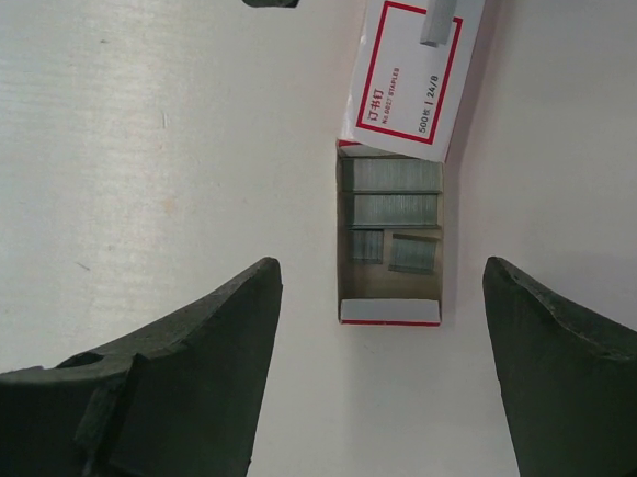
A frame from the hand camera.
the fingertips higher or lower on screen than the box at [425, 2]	lower
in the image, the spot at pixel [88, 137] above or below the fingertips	above
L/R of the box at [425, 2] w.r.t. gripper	right
